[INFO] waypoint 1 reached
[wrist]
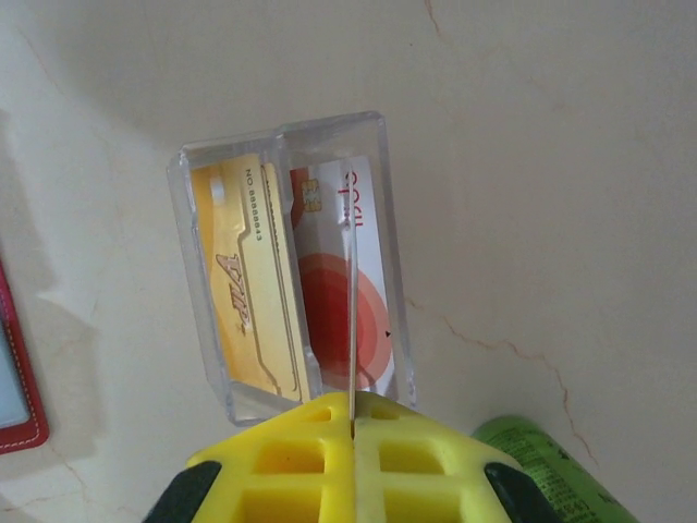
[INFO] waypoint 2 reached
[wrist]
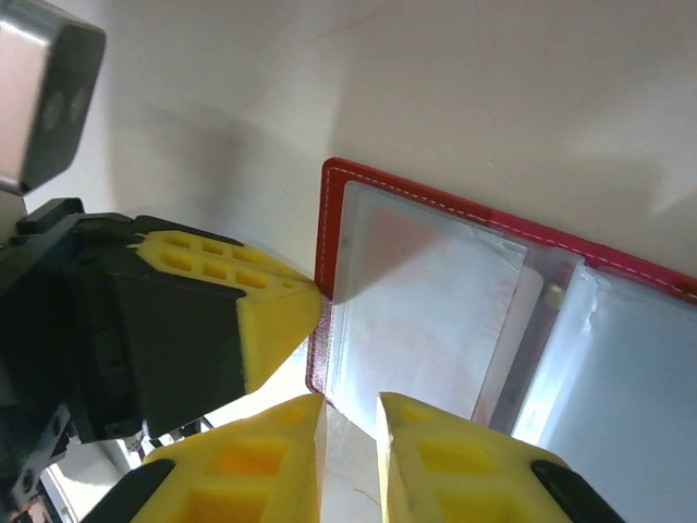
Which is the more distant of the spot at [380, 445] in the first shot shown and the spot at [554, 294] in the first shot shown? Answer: the spot at [554, 294] in the first shot shown
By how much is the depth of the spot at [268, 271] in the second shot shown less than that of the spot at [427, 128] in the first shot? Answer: 1.7 inches
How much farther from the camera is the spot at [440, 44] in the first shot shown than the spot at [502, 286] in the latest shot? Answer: 3.1 inches
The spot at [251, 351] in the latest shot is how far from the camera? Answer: approximately 5.2 inches
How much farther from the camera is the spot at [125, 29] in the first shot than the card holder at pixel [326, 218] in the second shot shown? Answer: 0.9 inches
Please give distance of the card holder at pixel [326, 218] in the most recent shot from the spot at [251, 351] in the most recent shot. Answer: approximately 2.1 inches
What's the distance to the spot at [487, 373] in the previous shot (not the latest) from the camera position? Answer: approximately 8.4 inches
